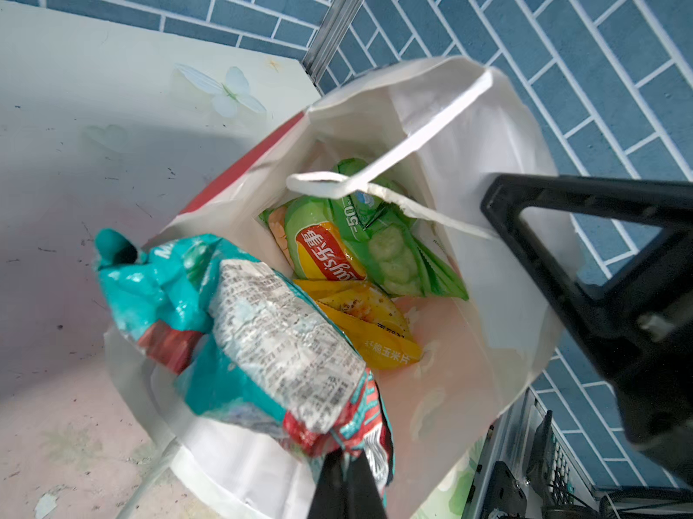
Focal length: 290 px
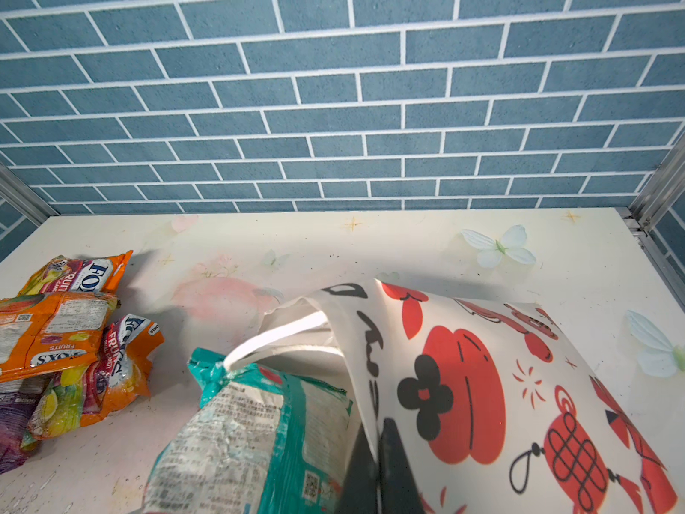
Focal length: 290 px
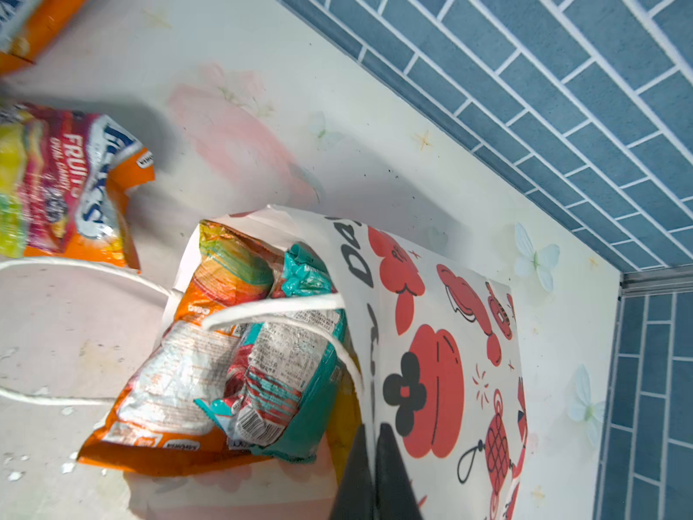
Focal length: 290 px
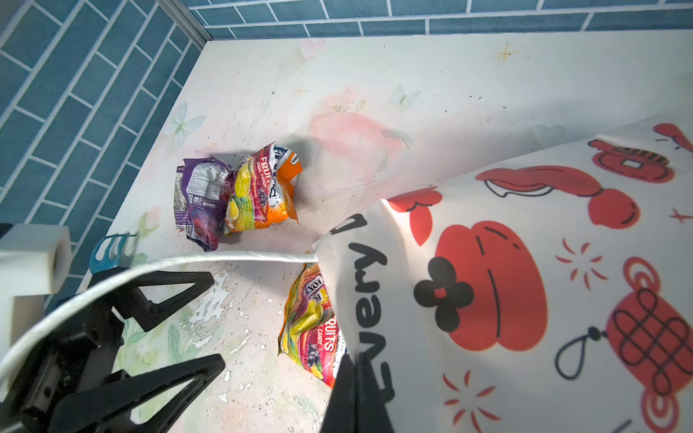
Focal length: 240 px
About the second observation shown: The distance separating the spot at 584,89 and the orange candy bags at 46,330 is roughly 0.729 m.
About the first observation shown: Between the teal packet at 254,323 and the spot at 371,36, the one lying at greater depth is the spot at 371,36.
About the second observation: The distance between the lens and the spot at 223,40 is 0.412 m.
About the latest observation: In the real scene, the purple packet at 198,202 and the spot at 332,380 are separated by 0.304 m, point to point.
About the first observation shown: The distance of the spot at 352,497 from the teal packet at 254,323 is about 0.050 m.
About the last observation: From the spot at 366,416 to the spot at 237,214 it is 0.354 m.
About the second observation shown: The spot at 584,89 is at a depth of 0.367 m.
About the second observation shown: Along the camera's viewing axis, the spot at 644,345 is 0.315 m out.
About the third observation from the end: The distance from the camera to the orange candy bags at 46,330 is 0.373 m.
